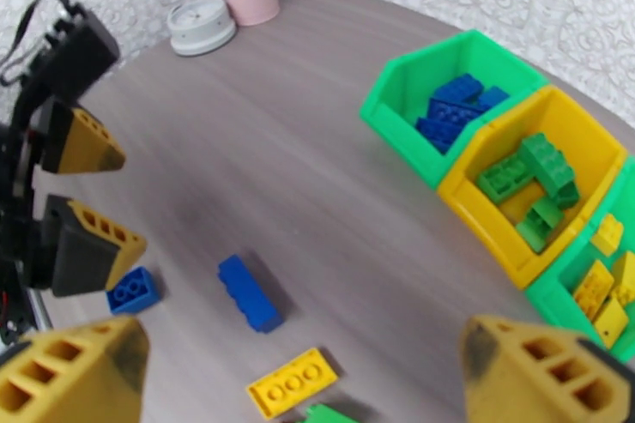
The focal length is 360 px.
Imagine walking toward the camera from a point far beyond both objects along its line of sight. Which would you reach first, the blue lego located at (263,318) or the blue brick located at (464,88)?
the blue brick

Does the blue brick located at (464,88) fall short of being as far from the camera as the yellow brick located at (306,375)?
no

With the least rotation, the arm should get the blue brick located at (464,88) off the edge of the image. Should the camera yaw right or left?
left

After trading the spots of the blue lego located at (263,318) and the blue brick located at (464,88), which way would the blue lego located at (263,318) have moved in the picture, left or right?
right

